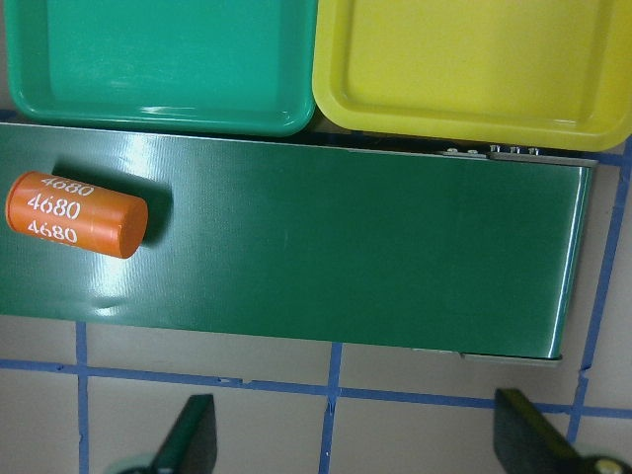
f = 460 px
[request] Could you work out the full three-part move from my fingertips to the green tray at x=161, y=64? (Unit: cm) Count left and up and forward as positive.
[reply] (14.6, 17.8, 25.3)
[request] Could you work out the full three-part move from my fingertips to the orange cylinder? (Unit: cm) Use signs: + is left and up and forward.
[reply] (20.2, 6.0, 17.3)
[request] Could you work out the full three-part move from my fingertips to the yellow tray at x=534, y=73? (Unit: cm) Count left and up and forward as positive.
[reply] (-17.0, 16.9, 24.6)
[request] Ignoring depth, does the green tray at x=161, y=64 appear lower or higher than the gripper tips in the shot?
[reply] higher
